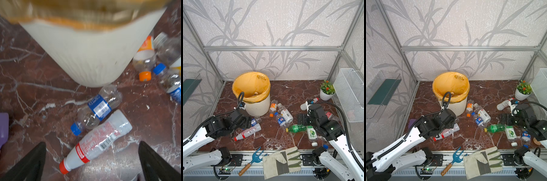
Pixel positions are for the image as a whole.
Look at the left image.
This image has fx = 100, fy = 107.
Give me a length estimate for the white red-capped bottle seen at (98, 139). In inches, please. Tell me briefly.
It's 8.0 in long.
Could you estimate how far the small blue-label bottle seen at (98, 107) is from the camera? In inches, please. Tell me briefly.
Maybe 10.0 in.
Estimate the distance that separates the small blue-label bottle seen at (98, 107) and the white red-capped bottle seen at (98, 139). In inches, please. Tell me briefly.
Looks like 2.7 in.
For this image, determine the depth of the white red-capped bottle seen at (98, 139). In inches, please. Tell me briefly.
Around 9.4 in.
